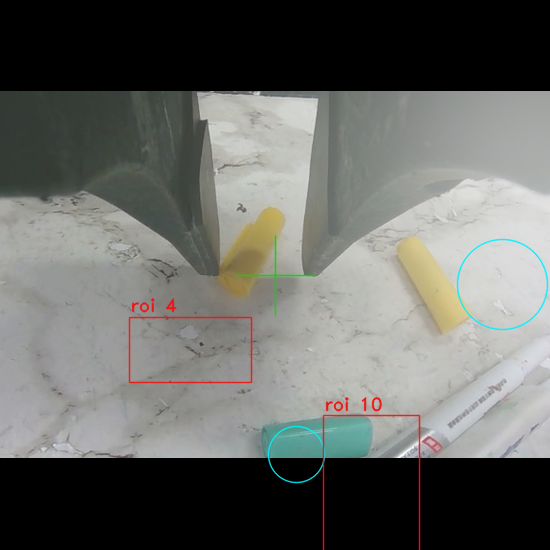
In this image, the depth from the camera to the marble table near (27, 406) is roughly 118 mm.
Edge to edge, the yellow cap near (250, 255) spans 14 mm.
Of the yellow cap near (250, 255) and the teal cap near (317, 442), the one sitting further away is the yellow cap.
